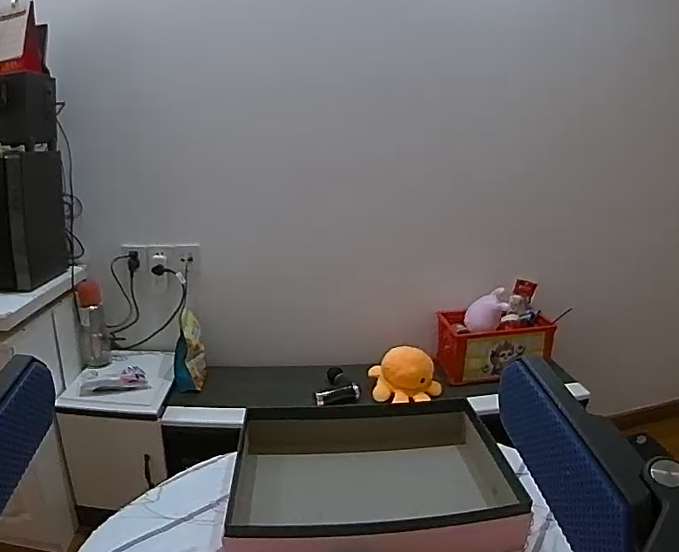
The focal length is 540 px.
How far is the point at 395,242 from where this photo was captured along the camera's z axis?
1.63 metres

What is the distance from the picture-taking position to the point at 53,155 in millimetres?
1337

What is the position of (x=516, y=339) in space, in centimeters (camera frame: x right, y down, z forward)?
(51.5, 19.3, 150.2)

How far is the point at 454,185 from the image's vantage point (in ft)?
5.28

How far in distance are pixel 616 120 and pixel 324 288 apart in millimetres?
1143

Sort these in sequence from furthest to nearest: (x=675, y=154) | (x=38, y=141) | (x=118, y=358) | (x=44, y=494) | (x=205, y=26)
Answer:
(x=675, y=154) > (x=118, y=358) > (x=205, y=26) > (x=38, y=141) > (x=44, y=494)

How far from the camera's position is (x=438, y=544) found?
43.5 cm

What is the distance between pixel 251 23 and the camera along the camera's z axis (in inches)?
56.80

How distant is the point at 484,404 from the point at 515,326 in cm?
29.2

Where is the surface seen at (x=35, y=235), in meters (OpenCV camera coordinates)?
(-0.800, -0.091, 1.258)

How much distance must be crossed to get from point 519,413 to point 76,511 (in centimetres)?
159.5

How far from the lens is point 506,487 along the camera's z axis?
19.73 inches

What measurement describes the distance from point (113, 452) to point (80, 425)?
113 millimetres

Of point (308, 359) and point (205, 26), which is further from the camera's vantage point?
point (308, 359)

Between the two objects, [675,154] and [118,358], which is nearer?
[118,358]

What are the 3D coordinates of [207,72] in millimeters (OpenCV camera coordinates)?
(-381, -593, 1462)

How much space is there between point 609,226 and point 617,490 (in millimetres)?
1863

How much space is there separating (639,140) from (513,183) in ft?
1.76

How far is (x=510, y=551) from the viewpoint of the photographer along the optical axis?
0.45 m

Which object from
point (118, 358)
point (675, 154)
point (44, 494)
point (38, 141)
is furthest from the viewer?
point (675, 154)

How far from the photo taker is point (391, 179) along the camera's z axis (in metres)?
1.58

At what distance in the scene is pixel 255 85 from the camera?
4.868 ft

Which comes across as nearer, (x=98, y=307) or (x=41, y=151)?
(x=41, y=151)
